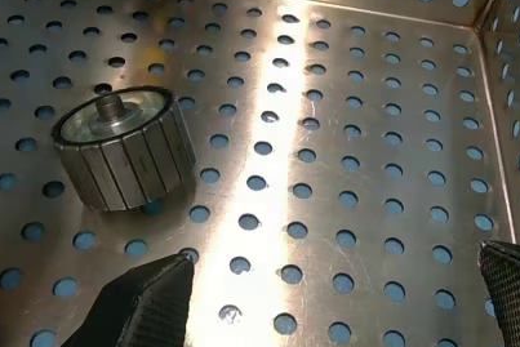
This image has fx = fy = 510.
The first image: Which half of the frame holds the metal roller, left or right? Left
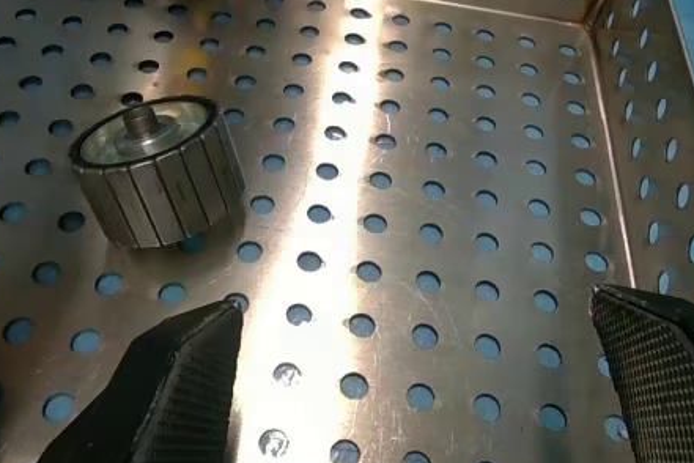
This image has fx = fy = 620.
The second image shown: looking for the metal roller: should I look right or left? Left
